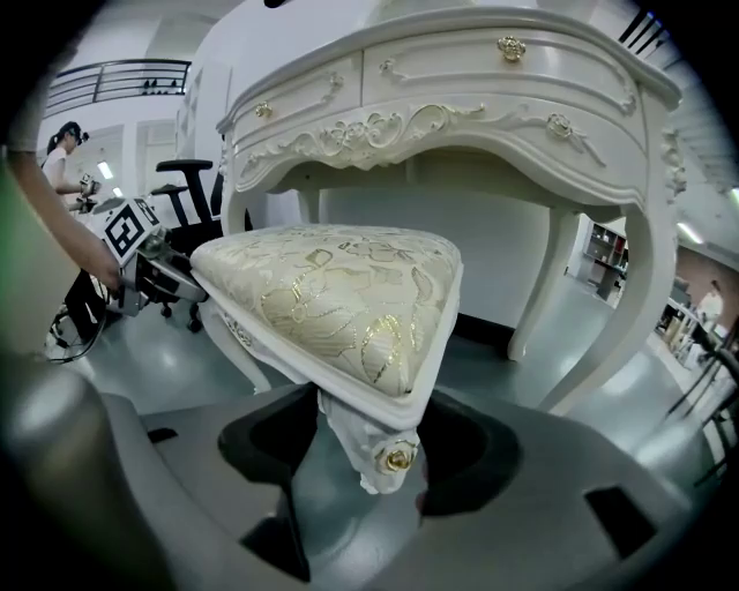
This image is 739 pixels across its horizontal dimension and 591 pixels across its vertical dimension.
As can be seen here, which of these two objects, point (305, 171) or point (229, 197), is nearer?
point (229, 197)

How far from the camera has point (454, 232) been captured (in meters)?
0.54

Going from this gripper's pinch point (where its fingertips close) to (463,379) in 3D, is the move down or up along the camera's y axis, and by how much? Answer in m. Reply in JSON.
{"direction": "down", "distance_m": 0.205}

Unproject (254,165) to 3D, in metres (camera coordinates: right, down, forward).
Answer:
(-0.240, -0.279, 0.273)

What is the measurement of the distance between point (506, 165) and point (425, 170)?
0.768 ft

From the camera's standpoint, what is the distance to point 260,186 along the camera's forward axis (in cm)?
30.7

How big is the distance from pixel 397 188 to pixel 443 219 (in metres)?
0.20

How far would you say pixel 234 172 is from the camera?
308 millimetres

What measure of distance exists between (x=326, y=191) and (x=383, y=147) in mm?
606

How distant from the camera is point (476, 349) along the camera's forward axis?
60.6 cm

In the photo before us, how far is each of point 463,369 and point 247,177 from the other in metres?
0.81

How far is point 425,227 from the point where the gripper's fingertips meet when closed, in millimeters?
599

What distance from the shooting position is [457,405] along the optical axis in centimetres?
6.2

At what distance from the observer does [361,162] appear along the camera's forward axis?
212mm

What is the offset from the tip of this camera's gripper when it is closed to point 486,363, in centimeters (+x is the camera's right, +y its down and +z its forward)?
(43.0, 17.9, 43.4)

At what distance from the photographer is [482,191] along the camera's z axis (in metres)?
0.40

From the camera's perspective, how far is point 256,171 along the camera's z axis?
0.28 metres

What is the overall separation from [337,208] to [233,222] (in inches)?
16.60

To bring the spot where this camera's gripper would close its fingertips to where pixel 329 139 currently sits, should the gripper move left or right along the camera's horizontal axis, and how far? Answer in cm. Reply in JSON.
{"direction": "left", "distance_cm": 5.3}

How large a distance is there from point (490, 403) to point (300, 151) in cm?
38.2

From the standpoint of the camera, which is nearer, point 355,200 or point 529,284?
point 529,284

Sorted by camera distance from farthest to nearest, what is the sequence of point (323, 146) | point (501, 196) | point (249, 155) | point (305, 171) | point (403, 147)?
1. point (305, 171)
2. point (501, 196)
3. point (249, 155)
4. point (323, 146)
5. point (403, 147)

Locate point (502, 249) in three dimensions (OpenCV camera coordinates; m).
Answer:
(0.441, -0.162, 0.484)

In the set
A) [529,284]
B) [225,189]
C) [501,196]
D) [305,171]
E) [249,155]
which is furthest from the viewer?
[305,171]

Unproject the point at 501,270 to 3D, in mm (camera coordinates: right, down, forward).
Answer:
(454, -97, 511)

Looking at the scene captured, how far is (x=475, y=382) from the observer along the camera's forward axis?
47.5 cm
